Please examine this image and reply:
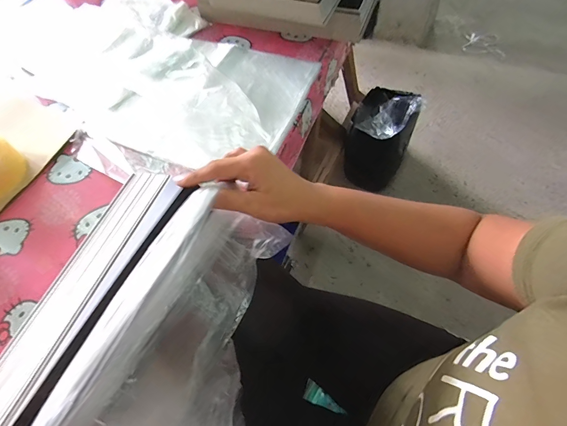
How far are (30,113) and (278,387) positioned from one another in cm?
71.2

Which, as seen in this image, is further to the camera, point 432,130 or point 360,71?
point 360,71

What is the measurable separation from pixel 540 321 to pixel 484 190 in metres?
1.47

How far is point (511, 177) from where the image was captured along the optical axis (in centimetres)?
149.8

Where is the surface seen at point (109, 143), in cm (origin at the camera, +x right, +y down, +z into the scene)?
(-31.5, -12.4, 59.1)

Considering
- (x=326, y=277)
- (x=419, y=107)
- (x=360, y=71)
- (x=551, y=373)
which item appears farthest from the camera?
(x=360, y=71)

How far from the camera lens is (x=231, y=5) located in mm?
671

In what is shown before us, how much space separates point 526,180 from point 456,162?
317mm

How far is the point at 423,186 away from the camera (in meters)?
1.48

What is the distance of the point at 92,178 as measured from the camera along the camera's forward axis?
56.6cm

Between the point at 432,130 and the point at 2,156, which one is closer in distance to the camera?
the point at 2,156

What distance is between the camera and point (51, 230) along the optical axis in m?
0.52

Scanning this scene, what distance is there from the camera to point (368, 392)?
55.9 centimetres

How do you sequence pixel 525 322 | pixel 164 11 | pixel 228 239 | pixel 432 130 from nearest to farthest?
pixel 525 322
pixel 228 239
pixel 164 11
pixel 432 130

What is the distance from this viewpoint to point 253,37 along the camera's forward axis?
0.72 meters

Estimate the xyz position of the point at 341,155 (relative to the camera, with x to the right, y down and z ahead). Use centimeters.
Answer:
(24.0, -23.8, 135.0)

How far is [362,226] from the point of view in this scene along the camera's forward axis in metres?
0.34

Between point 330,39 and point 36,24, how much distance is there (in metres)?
0.72

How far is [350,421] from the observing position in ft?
1.76

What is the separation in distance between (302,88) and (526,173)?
54.28 inches

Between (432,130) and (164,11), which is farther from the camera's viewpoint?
(432,130)

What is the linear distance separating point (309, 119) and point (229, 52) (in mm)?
233

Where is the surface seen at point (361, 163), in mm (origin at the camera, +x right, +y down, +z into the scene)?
(330, -207, 1377)
